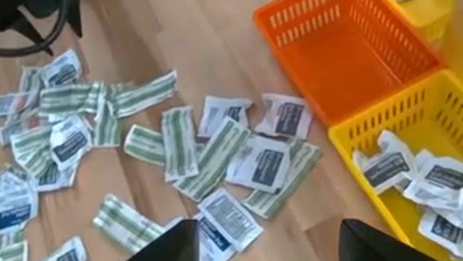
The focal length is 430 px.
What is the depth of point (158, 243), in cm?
8.9
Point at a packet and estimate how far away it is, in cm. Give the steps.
Position in the image: (286, 121)
Opposite edges: (264, 112), (310, 121)
Span in pixels = √((310 - 264)² + (121 - 112)²) = 47 px
Actual span ≈ 4.6 cm
Depth = focal length × actual span / span in pixels = 430 × 4.6 / 47 = 42.1 cm
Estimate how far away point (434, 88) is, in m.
0.36
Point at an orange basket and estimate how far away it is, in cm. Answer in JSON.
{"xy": [351, 53], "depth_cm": 44.2}
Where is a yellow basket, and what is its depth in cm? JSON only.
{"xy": [431, 113], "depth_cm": 38.5}
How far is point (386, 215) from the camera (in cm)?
31.4
